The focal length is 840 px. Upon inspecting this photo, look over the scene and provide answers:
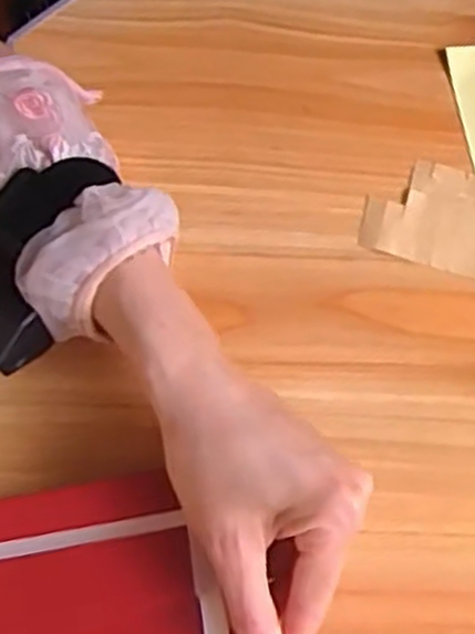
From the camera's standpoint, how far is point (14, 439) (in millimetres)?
420

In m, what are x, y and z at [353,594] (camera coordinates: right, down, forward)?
(0.055, 0.130, 0.404)

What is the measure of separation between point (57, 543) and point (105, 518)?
0.080 feet

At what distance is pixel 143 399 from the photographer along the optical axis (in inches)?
16.80

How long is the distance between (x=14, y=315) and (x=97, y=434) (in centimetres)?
7.5

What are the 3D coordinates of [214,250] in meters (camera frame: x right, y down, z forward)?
(-0.012, -0.036, 0.449)

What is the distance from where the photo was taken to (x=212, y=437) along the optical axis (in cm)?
34.7

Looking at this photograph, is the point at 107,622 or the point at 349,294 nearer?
the point at 107,622

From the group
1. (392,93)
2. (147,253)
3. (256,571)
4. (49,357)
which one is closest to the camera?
(256,571)

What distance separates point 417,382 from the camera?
0.434 metres

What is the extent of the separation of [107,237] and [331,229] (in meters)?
0.141

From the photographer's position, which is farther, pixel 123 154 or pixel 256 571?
pixel 123 154

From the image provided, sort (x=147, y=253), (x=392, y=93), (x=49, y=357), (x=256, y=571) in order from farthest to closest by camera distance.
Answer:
(x=392, y=93), (x=49, y=357), (x=147, y=253), (x=256, y=571)

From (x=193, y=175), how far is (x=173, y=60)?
75mm

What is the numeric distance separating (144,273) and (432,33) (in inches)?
9.70

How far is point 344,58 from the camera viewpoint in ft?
1.601

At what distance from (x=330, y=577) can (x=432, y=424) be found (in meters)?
0.114

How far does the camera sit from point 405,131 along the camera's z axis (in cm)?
47.4

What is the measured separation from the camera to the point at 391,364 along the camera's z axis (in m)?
0.437

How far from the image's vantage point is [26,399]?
42.4 cm

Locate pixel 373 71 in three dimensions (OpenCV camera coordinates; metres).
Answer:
(0.080, -0.145, 0.486)

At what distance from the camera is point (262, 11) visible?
19.31 inches

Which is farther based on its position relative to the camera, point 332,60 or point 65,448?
point 332,60
